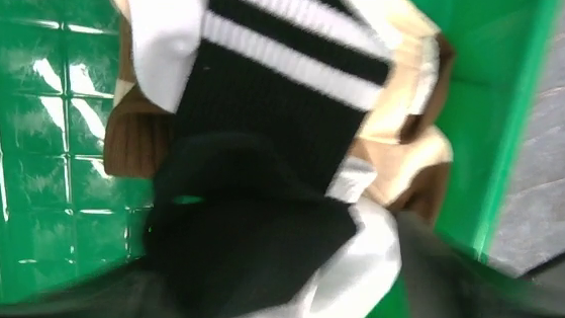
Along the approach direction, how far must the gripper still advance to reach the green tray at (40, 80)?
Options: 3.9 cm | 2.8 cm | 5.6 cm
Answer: 5.6 cm
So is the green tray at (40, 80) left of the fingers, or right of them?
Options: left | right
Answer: left
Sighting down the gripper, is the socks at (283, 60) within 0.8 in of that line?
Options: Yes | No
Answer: No
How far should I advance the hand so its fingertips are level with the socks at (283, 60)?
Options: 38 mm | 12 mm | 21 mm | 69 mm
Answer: 38 mm
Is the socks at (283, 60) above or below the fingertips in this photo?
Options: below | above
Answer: above
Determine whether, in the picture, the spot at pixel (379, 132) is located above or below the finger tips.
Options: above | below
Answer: above
